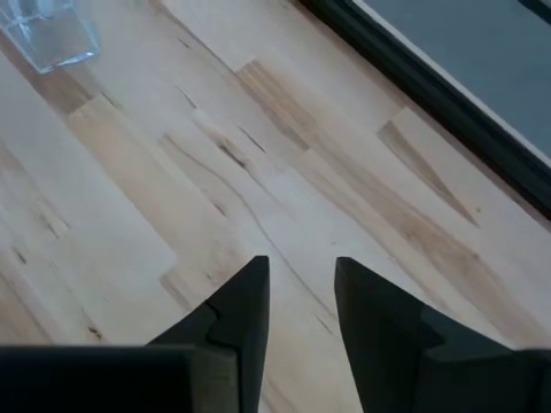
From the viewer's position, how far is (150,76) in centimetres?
30.6

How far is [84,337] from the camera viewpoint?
0.24 m

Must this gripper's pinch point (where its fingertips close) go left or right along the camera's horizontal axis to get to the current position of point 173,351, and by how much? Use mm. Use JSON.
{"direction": "left", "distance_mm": 18}

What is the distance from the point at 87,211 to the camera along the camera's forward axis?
0.881ft

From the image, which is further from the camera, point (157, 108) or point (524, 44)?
point (524, 44)

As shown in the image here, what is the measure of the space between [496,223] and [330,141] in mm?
143

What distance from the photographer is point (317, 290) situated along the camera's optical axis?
0.866 ft

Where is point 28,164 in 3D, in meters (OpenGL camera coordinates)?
(-0.188, 0.032, -0.276)

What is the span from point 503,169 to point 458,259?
0.09m

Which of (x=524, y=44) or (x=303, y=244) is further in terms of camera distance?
(x=524, y=44)

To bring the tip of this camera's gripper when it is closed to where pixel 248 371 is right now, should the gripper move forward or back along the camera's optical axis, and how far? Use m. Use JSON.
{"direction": "back", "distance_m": 0.042}

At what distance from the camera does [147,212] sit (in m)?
0.27

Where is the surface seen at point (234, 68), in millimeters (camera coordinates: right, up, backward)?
(-35, 117, -315)

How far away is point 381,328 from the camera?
7.3 cm

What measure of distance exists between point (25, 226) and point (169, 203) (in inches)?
4.05

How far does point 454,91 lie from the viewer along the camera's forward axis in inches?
12.03

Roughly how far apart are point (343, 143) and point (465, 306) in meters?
0.15

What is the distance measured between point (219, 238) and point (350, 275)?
188mm

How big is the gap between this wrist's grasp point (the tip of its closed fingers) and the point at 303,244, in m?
0.17

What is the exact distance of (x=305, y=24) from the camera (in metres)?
0.33

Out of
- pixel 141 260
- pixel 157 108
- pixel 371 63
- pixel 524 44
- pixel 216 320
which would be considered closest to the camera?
pixel 216 320

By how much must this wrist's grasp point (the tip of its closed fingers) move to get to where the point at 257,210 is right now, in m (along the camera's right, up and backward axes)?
(-0.022, 0.016, -0.169)

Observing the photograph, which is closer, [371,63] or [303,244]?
[303,244]

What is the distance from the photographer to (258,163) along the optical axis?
290 mm

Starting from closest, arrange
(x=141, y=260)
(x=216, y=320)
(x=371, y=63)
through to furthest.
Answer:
(x=216, y=320), (x=141, y=260), (x=371, y=63)

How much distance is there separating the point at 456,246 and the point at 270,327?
0.15 metres

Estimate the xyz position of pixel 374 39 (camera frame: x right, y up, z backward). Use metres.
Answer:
(0.084, 0.142, -0.318)
